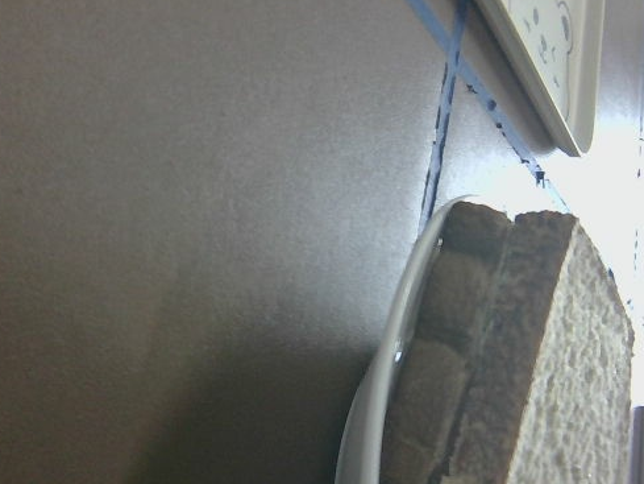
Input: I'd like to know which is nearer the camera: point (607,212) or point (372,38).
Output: Point (372,38)
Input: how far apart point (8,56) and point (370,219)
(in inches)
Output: 5.0 inches
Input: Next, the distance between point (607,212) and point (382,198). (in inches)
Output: 14.2 inches
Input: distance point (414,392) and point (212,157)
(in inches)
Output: 3.3 inches
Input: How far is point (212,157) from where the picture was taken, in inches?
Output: 6.1 inches
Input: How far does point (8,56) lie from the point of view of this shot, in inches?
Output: 4.5 inches
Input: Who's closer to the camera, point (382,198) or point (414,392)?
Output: Point (414,392)
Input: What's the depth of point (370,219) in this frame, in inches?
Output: 8.4 inches
